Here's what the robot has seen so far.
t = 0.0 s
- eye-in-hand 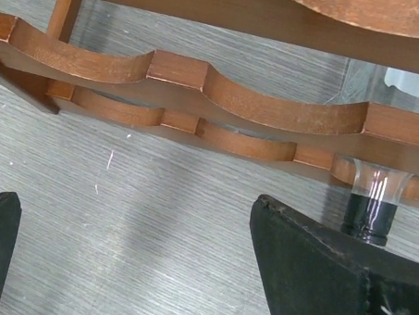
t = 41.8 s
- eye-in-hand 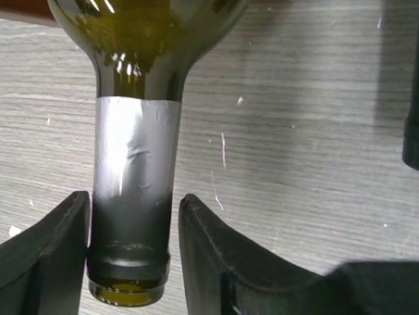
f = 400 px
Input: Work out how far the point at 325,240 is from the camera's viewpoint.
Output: 0.192 m or so.
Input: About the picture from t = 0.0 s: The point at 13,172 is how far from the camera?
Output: It's roughly 0.316 m from the lens.
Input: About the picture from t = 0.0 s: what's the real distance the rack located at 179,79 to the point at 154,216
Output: Approximately 0.166 m.
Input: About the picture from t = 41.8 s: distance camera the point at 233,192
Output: About 0.200 m from the camera.
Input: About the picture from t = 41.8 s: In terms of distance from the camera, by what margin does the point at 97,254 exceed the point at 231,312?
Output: by 0.056 m
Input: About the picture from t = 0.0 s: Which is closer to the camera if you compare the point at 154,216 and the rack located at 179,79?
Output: The nearer one is the rack located at 179,79.
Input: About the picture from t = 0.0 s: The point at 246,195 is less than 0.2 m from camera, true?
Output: No.
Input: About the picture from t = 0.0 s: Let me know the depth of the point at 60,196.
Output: 0.317 m or so.
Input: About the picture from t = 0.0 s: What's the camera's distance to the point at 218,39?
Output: Roughly 0.340 m from the viewpoint.
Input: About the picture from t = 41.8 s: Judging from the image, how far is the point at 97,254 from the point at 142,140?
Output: Looks like 0.039 m.
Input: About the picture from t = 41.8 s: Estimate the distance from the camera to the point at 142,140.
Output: 0.119 m.
